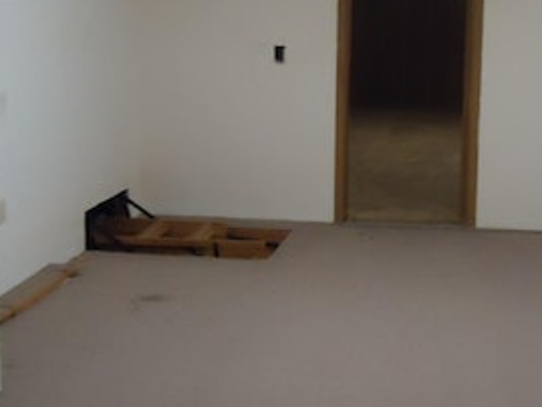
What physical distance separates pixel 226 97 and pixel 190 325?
2.09 metres

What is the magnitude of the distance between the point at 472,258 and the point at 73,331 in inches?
86.9

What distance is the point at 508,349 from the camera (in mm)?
3811

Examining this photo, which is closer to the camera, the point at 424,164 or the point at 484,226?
the point at 484,226

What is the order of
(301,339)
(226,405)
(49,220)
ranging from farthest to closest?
(49,220), (301,339), (226,405)

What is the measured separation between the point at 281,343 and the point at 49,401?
3.18ft

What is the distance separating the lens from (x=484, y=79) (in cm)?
551

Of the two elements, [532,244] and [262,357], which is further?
[532,244]

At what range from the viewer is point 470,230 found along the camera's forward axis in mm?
5660

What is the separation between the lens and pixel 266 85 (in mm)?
5832

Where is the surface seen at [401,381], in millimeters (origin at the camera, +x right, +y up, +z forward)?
(509, -689, 3540)

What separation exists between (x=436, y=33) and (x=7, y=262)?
7.06m

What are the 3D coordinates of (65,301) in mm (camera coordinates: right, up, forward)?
(-952, -454, 4528)

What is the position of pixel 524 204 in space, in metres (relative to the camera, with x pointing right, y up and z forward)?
(1.60, -0.01, 5.62)

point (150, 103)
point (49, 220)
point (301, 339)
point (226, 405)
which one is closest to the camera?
point (226, 405)

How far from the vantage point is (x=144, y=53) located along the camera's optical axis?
19.4 feet

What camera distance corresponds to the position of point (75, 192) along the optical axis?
521cm

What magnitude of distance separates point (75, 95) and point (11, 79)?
2.19 ft

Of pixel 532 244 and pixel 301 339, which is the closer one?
pixel 301 339

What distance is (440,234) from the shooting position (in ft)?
18.3

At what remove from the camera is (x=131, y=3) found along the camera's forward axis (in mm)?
5739

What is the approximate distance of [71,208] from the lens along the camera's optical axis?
5.17 m

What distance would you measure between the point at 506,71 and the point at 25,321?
3.09 meters
